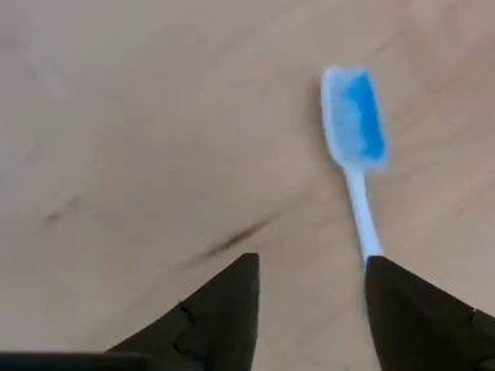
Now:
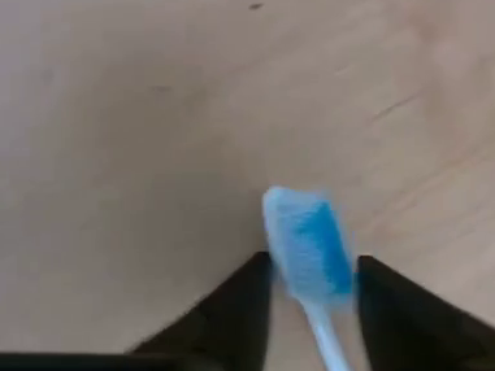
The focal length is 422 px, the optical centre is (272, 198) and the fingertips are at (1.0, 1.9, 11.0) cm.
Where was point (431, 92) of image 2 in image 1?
[412, 34]
